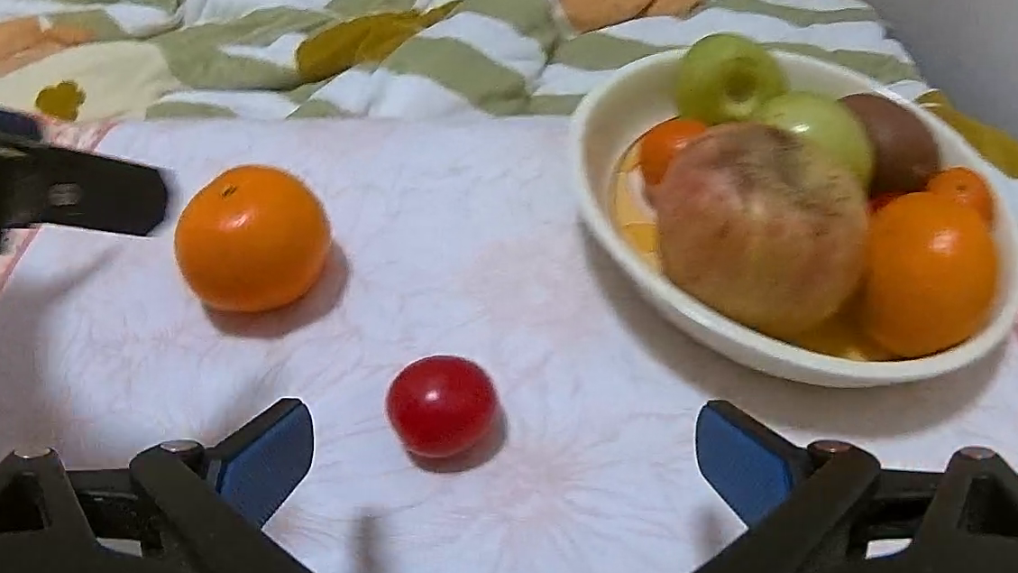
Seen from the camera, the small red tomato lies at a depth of 18.9 cm.
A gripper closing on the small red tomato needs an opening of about 3.2 cm.
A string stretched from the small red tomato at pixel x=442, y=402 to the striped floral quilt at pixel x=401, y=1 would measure 74.2 cm.
